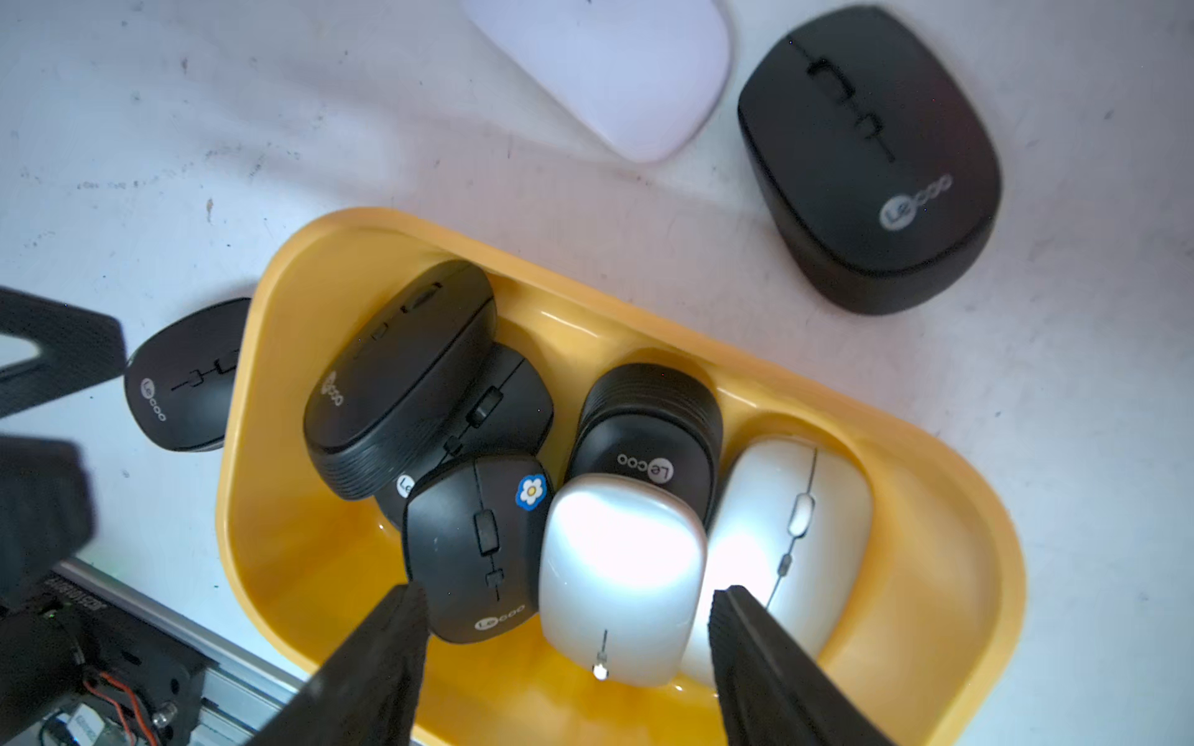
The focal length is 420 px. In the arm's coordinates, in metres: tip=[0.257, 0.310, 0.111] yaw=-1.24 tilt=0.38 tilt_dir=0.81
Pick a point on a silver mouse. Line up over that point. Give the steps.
Silver mouse: pixel (619, 569)
Spot straight below the gripper: (610, 506)
Error right in the image: about 0.004 m
Error up in the image: about -0.022 m
Image right, in the arm's axes = (cos(yaw), sin(yaw)) = (cos(-1.24), sin(-1.24)) = (0.325, -0.946)
Image up, in the arm's axes = (-sin(yaw), cos(yaw)) = (0.946, 0.325)
Move = error right * image right + error up * image up = 0.004 * (0.325, -0.946) + (-0.022) * (0.946, 0.325) = (-0.020, -0.011) m
Target = tip + move = (0.257, 0.310) + (-0.020, -0.011) = (0.237, 0.299) m
Distance to move = sqrt((-0.020)^2 + (-0.011)^2) = 0.023 m
Lined up before the move (within 0.02 m)? 0.023 >= 0.02, so no
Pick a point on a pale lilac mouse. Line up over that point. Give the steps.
Pale lilac mouse: pixel (614, 71)
Spot straight below the gripper: (610, 506)
Error right in the image: about -0.004 m
Error up in the image: about 0.154 m
Image right, in the arm's axes = (cos(yaw), sin(yaw)) = (cos(-1.24), sin(-1.24)) = (0.325, -0.946)
Image up, in the arm's axes = (-sin(yaw), cos(yaw)) = (0.946, 0.325)
Move = error right * image right + error up * image up = -0.004 * (0.325, -0.946) + 0.154 * (0.946, 0.325) = (0.144, 0.054) m
Target = tip + move = (0.257, 0.310) + (0.144, 0.054) = (0.401, 0.364) m
Distance to move = sqrt(0.144^2 + 0.054^2) = 0.154 m
Lined up before the move (within 0.02 m)? 0.154 >= 0.02, so no
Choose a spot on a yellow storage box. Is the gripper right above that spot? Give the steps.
Yellow storage box: pixel (291, 516)
Spot straight below the gripper: (610, 506)
Error right in the image: about -0.137 m
Error up in the image: about -0.018 m
Image right, in the arm's axes = (cos(yaw), sin(yaw)) = (cos(-1.24), sin(-1.24)) = (0.325, -0.946)
Image up, in the arm's axes = (-sin(yaw), cos(yaw)) = (0.946, 0.325)
Move = error right * image right + error up * image up = -0.137 * (0.325, -0.946) + (-0.018) * (0.946, 0.325) = (-0.062, 0.124) m
Target = tip + move = (0.257, 0.310) + (-0.062, 0.124) = (0.195, 0.434) m
Distance to move = sqrt((-0.062)^2 + 0.124^2) = 0.139 m
Lined up (within 0.02 m)? 0.139 >= 0.02, so no
